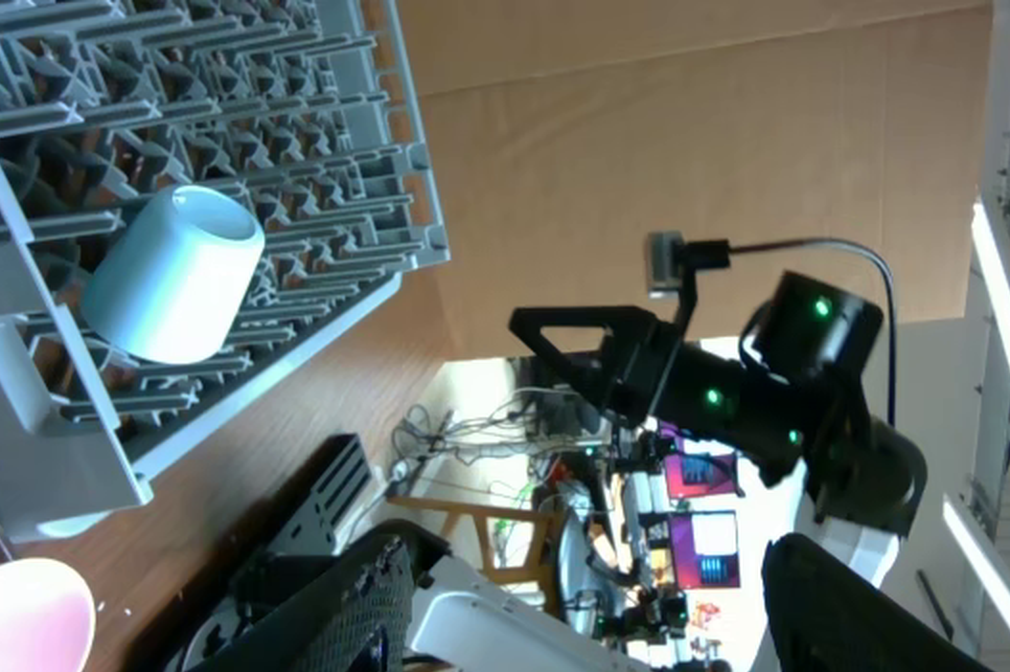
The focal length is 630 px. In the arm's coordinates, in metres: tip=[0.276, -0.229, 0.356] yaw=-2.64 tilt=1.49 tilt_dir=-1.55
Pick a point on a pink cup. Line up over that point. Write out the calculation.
Pink cup: at (35, 619)
Where the gripper would land: left of the image
Offset right in the image ≈ 0.151 m
Offset up in the image ≈ 0.034 m
Image right, in the arm's axes = (cos(yaw), sin(yaw)) = (cos(-2.64), sin(-2.64)) = (-0.877, -0.481)
Image up, in the arm's axes = (-sin(yaw), cos(yaw)) = (0.481, -0.877)
Move = offset right · image right + offset up · image up = 0.151 · (-0.877, -0.481) + 0.034 · (0.481, -0.877) = (-0.116, -0.102) m
Target = tip + move = (0.276, -0.229) + (-0.116, -0.102) = (0.160, -0.331) m
Distance to move = √((-0.116)² + (-0.102)²) = 0.154 m
Lined up before the move (within 0.02 m)? 0.154 ≥ 0.02, so no
